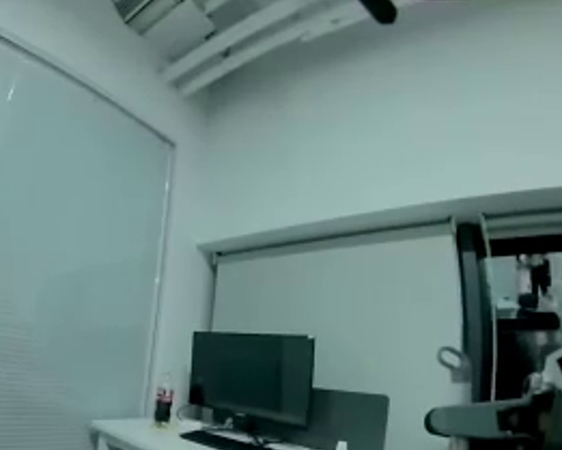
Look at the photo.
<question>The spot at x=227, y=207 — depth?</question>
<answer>1.96m</answer>
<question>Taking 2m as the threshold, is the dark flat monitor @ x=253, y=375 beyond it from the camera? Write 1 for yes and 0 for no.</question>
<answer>0</answer>
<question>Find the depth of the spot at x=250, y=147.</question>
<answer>2.06m</answer>
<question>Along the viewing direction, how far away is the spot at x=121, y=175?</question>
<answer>1.52m</answer>
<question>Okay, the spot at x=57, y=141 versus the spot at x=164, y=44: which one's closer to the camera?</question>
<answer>The spot at x=57, y=141</answer>
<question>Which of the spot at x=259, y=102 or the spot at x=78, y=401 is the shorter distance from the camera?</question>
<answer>The spot at x=78, y=401</answer>
